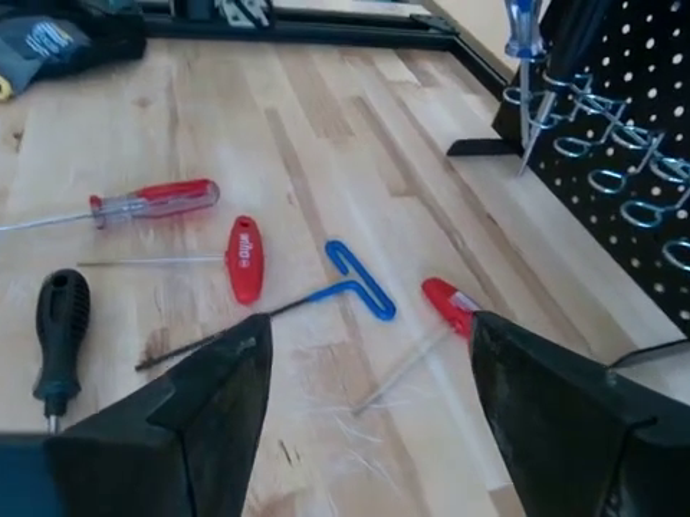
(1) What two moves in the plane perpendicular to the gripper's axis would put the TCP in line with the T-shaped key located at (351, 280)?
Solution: 7 mm right; 82 mm down
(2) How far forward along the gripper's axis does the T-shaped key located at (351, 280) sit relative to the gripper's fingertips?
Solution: 217 mm
